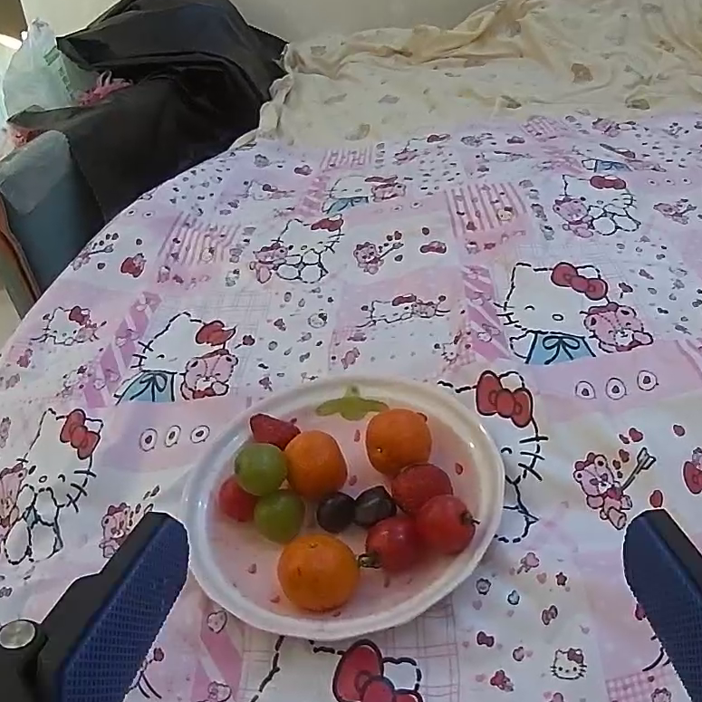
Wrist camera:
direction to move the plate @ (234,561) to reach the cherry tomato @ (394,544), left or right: right
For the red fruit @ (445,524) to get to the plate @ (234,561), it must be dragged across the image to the left.
